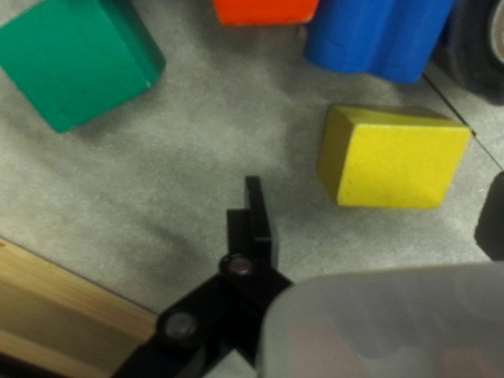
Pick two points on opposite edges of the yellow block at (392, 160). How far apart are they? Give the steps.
Actual span ≈ 3.7 cm
Edges: (391, 207), (395, 107)
Span in pixels = √((395 - 391)² + (207 - 107)²) = 100 px
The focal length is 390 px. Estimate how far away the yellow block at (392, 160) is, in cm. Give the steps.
Depth = focal length · actual span / span in pixels = 390 · 3.7 / 100 = 14.4 cm
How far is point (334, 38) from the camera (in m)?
0.11
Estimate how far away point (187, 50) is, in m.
0.15
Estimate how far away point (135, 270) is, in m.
0.21
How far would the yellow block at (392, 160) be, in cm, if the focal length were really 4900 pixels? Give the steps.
Depth = focal length · actual span / span in pixels = 4900 · 3.7 / 100 = 181.3 cm
